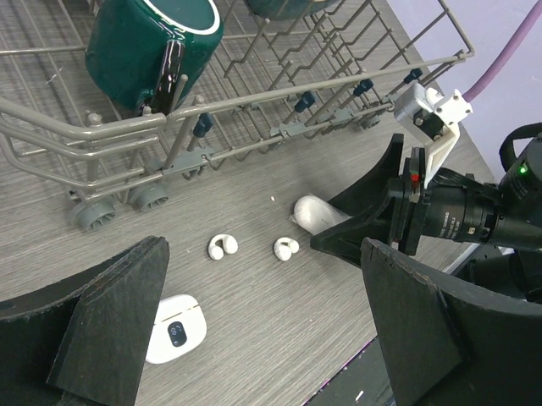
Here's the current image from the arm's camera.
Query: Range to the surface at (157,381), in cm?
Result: 25.4 cm
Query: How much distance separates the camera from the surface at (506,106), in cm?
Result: 62.4 cm
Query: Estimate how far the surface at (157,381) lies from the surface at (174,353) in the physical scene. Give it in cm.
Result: 2.9 cm
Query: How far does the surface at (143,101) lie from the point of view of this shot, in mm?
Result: 258 mm
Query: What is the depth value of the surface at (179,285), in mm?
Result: 287 mm
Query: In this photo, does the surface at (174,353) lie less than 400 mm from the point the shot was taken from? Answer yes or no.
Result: yes
